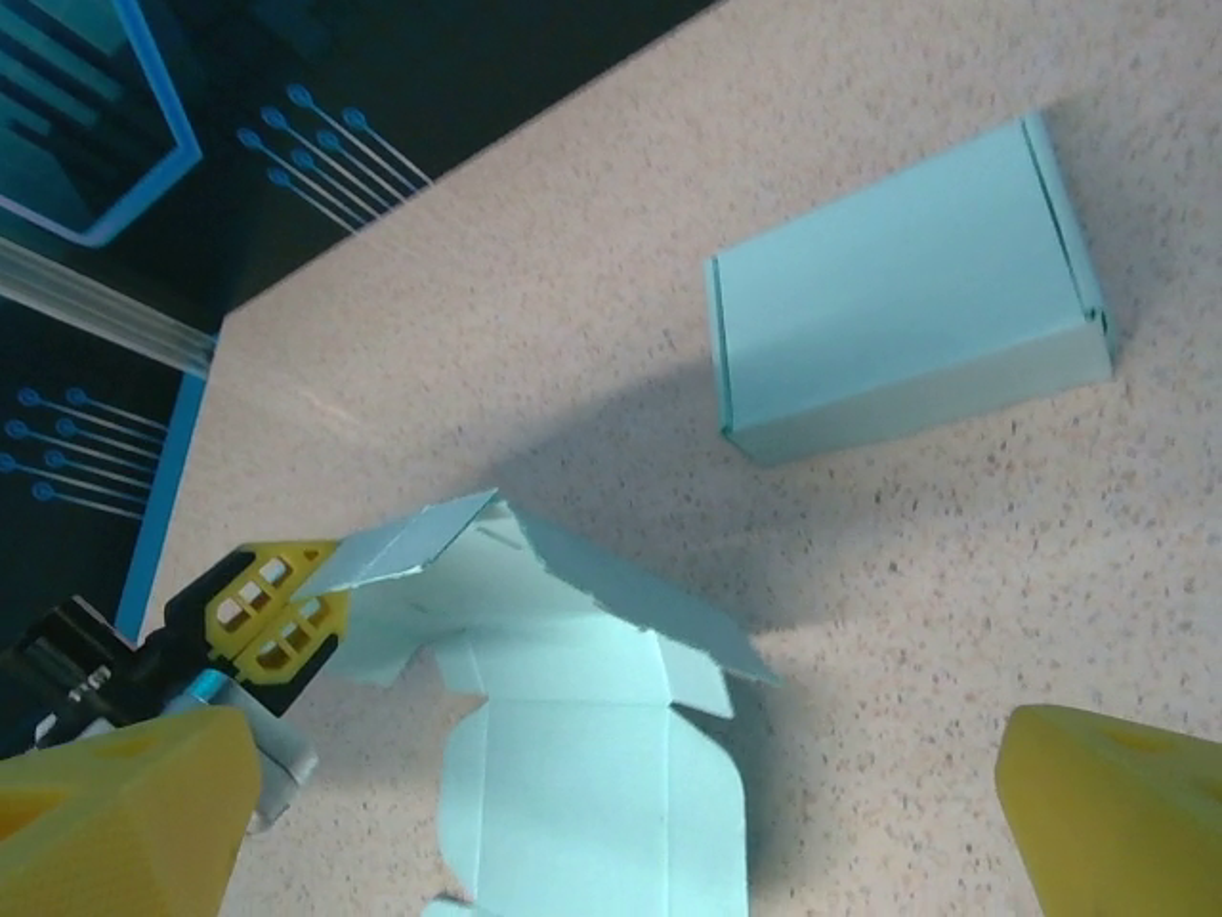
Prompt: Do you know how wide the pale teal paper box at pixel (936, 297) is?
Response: Close to 151 millimeters.

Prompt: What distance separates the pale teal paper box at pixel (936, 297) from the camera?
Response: It's roughly 296 millimeters from the lens.

